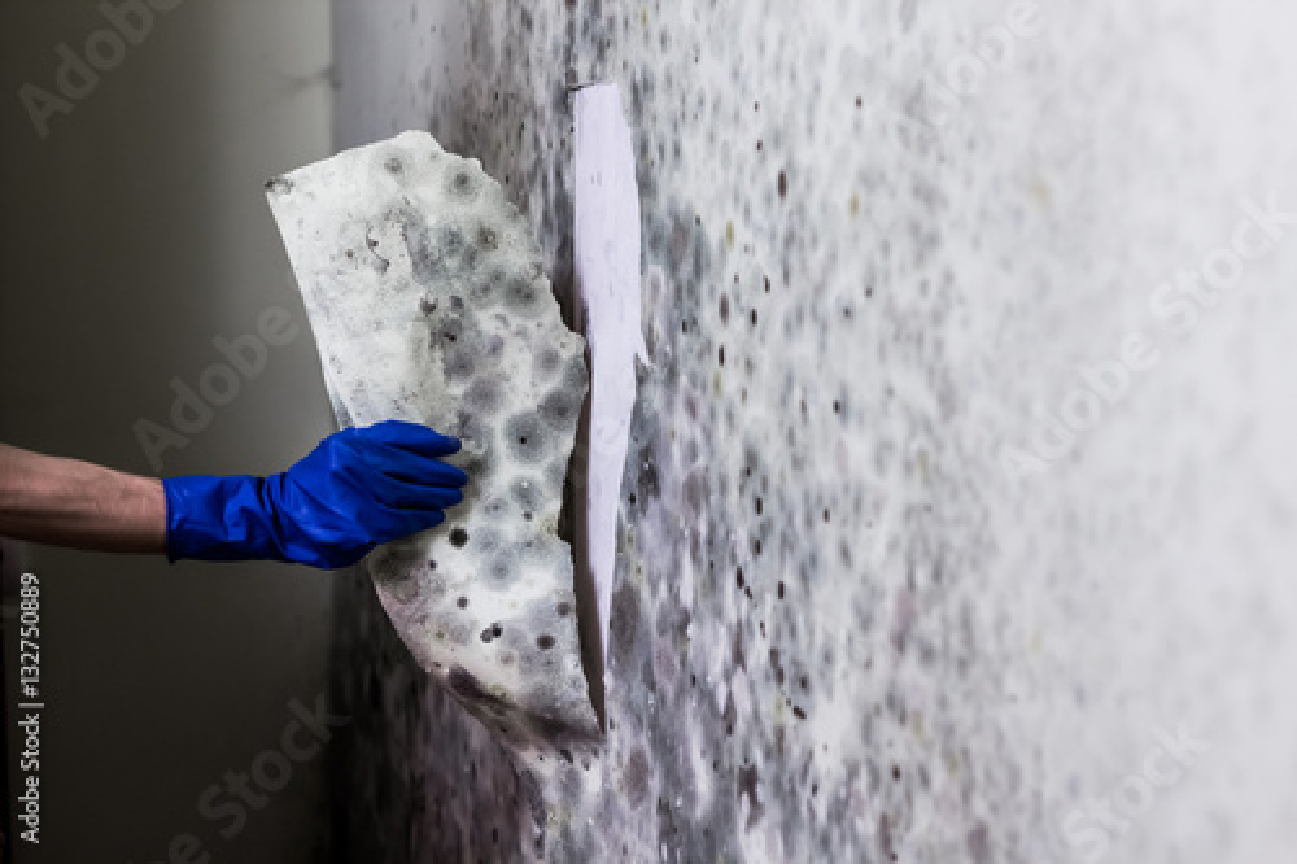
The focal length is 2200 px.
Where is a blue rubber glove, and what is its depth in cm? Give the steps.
Pixel: (320, 502)
Opposite edges: (167, 535), (460, 470)
Size in pixels = √((460 - 167)² + (535 - 470)²) = 300 px
Actual size ≈ 23.0 cm
Distance from the camera = focal length · actual size / size in pixels = 2200 · 23.0 / 300 = 168.7 cm
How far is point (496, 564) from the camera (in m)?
1.695
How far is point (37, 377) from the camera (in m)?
2.294
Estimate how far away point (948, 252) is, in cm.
128.1
